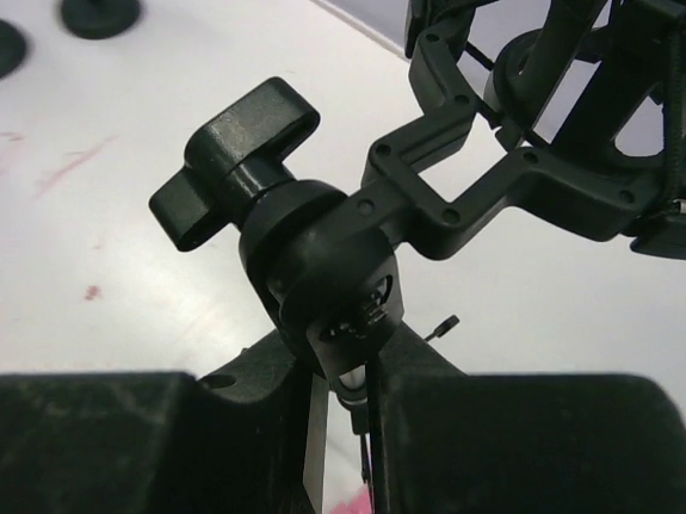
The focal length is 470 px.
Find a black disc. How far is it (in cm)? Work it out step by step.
Location: (98, 10)
Opposite edges: (61, 9), (140, 9)
Span in the image = 140 - 61 = 79 px
Actual span ~ 10.0 cm
Depth = focal length * actual span / span in the image = 470 * 10.0 / 79 = 59.5 cm
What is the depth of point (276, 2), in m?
0.676
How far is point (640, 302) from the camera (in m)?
0.486
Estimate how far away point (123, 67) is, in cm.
59.6
